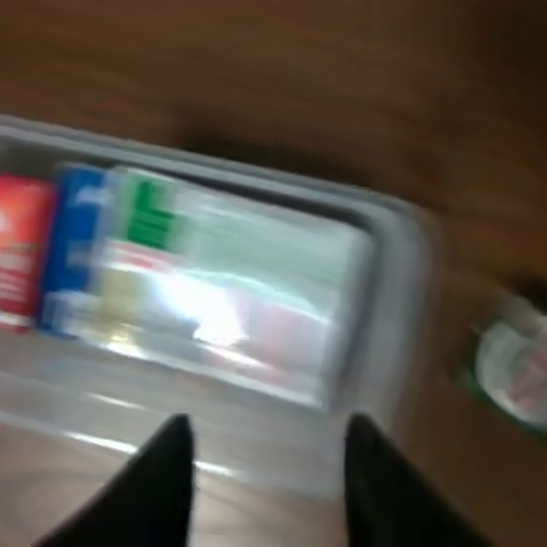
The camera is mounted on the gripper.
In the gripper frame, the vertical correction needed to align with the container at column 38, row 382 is 117 mm down.
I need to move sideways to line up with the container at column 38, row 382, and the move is 144 mm to the left.
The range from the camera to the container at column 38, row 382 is 303 mm.
